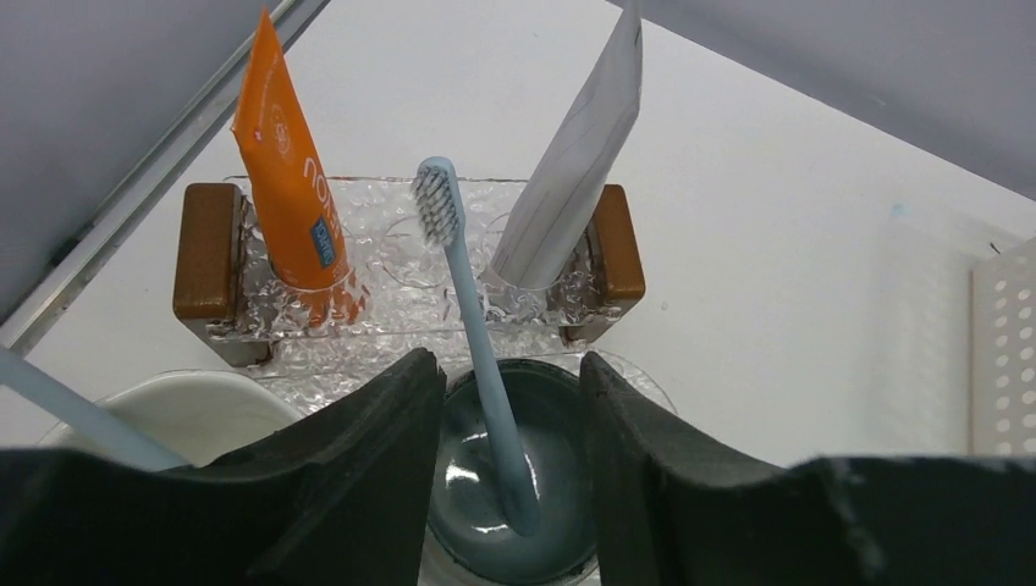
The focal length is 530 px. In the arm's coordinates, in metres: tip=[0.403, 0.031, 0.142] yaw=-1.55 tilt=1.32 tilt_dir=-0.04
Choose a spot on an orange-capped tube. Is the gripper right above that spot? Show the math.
Orange-capped tube: pixel (296, 214)
Going straight down, the gripper lands at: (484, 401)
Error right in the image ≈ -0.070 m
Error up in the image ≈ 0.052 m
Image right, in the arm's axes = (cos(yaw), sin(yaw)) = (cos(-1.55), sin(-1.55)) = (0.021, -1.000)
Image up, in the arm's axes = (-sin(yaw), cos(yaw)) = (1.000, 0.021)
Move = error right × image right + error up × image up = -0.070 × (0.021, -1.000) + 0.052 × (1.000, 0.021) = (0.051, 0.071) m
Target = tip + move = (0.403, 0.031) + (0.051, 0.071) = (0.454, 0.102) m
Length of the move = √(0.051² + 0.071²) = 0.087 m
Lined up (within 0.02 m)? 0.087 ≥ 0.02, so no
